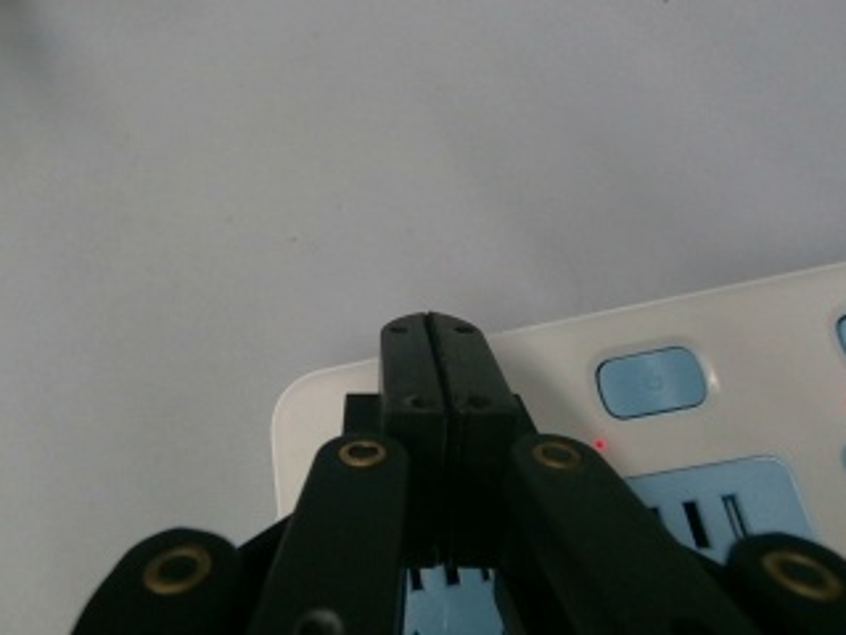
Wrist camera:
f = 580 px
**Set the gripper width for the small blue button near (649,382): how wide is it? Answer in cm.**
It measures about 1 centimeter.

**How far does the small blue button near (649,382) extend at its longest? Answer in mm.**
close to 18 millimeters

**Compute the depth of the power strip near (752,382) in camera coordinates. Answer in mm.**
It's 101 millimeters away.

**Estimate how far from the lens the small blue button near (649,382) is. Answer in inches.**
Around 4 inches.

